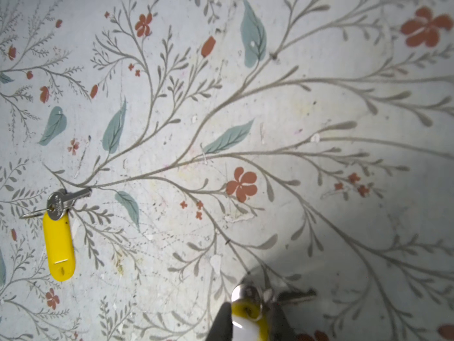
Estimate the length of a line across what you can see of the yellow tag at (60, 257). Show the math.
True span ≈ 3.8 cm
Edge pixels: (55, 221), (64, 280)
Apparent span = √((64 − 55)² + (280 − 221)²) = 60 px
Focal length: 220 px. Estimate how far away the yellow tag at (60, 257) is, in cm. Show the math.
Distance = focal length × true span / apparent span = 220 × 3.8 / 60 = 13.9 cm
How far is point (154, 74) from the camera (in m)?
0.124
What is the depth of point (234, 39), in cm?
10.7
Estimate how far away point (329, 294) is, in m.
0.092
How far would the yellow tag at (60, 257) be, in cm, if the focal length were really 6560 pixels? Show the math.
Distance = focal length × true span / apparent span = 6560 × 3.8 / 60 = 415.5 cm
